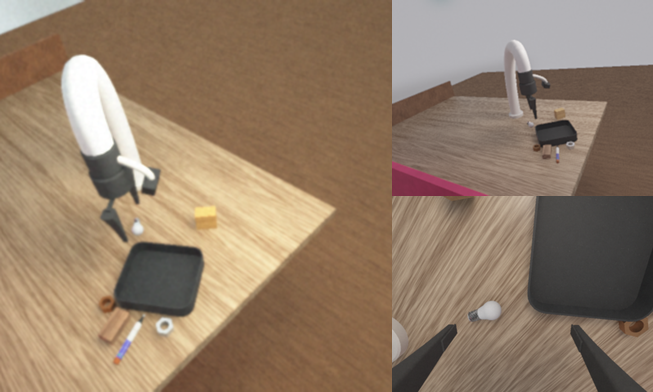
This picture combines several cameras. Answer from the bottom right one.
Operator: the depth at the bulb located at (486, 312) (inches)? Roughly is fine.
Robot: Roughly 9 in from the viewpoint.
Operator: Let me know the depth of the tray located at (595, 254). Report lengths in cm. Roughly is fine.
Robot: About 21 cm.
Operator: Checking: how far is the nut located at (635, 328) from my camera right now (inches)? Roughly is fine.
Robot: Close to 9 in.
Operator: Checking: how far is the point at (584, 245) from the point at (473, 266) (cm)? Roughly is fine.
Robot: Around 16 cm.
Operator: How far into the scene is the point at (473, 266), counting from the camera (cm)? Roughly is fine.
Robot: The point at (473, 266) sits about 23 cm away.
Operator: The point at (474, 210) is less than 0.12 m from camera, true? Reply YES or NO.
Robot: NO
